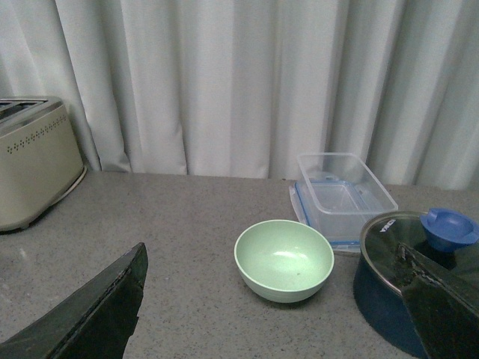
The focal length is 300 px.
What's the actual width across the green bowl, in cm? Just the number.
13.1
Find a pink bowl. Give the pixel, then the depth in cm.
Not in frame.
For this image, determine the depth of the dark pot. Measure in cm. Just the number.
35.4
